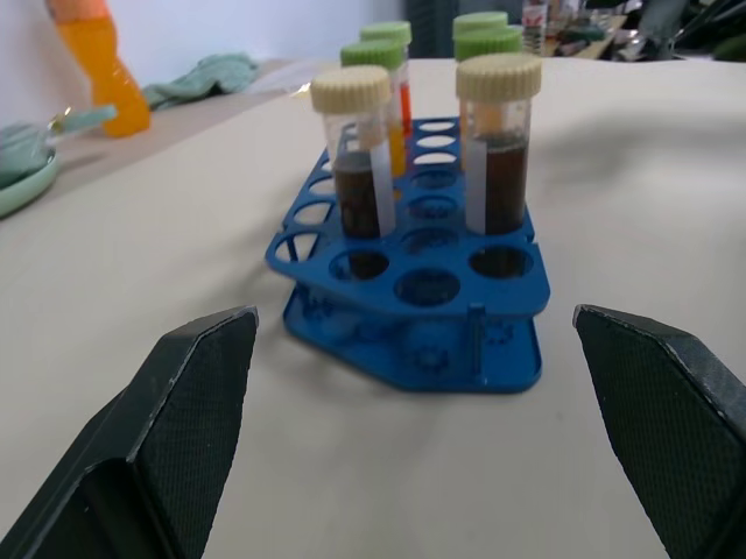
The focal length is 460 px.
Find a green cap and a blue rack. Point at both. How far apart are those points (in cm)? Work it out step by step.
Green cap: at (474, 43), depth ≈ 23.2 cm
Blue rack: at (480, 340), depth ≈ 18.6 cm
Gap across the image ≈ 14.5 cm
Depth gap = 23.2 − 18.6 = 4.6 cm
Distance = √(gap across the image² + depth gap²) = √(14.5² + 4.6²) = 15.2 cm
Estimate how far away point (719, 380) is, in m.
0.065
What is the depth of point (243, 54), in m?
0.782
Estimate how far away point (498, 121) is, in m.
0.190
